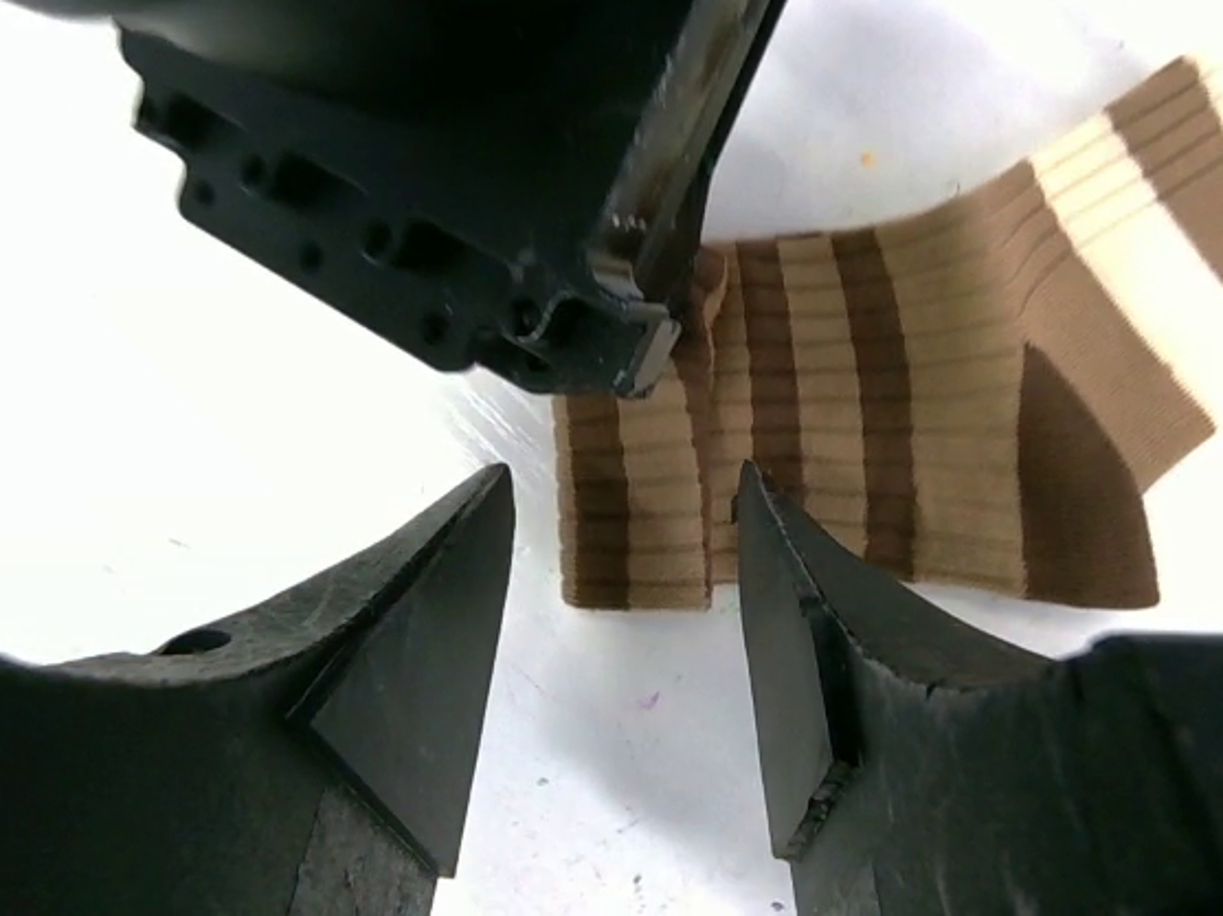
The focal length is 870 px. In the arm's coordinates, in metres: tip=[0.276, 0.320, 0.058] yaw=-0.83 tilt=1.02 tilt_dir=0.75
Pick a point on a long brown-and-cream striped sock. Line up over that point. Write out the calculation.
Long brown-and-cream striped sock: at (969, 378)
Spot straight below the gripper: (630, 494)
Offset right in the image ≈ 0.073 m
Offset up in the image ≈ 0.024 m
Image right, in the arm's axes = (cos(yaw), sin(yaw)) = (cos(-0.83), sin(-0.83)) = (0.675, -0.738)
Image up, in the arm's axes = (-sin(yaw), cos(yaw)) = (0.738, 0.675)
Move = offset right * image right + offset up * image up = 0.073 * (0.675, -0.738) + 0.024 * (0.738, 0.675) = (0.067, -0.038) m
Goal = tip + move = (0.276, 0.320) + (0.067, -0.038) = (0.343, 0.282) m
Length of the move = sqrt(0.067^2 + (-0.038)^2) = 0.077 m
Lined up before the move (within 0.02 m)? 0.077 >= 0.02, so no
